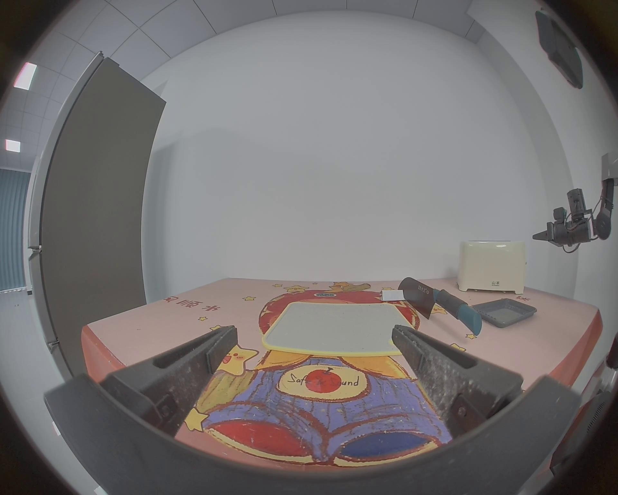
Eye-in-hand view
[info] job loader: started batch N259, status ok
Who's closer to the camera, the cutting board seen at (334, 319) or the spot at pixel (402, 102)?
=> The cutting board seen at (334, 319)
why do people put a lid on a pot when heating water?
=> it keeps the heat in so the water boils faster.
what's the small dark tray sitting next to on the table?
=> the cream toaster and the knife
How far is the spot at pixel (340, 348) from the cutting board seen at (334, 319)?
=> 3.6 in
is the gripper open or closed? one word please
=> open
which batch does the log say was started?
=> batch N259
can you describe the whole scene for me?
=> a robot gripper faces a table covered with a pink cartoon-print cloth in a plain white room. on the table there's a pale board with a yellowish edge, a cleaver-like knife with a teal and black handle, a small dark tray and a cream toaster. a tall grey panel stands on the left and some black equipment is mounted on the right.
